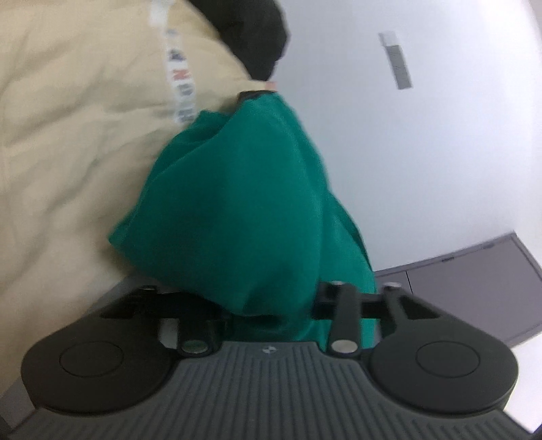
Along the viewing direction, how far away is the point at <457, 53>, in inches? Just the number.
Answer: 37.7
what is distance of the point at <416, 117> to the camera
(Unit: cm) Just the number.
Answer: 122.6
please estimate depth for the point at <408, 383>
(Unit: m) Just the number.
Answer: 0.043
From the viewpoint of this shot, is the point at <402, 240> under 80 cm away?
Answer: no
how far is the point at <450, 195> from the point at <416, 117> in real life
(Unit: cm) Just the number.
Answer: 58.8
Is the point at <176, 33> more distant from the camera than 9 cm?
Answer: yes
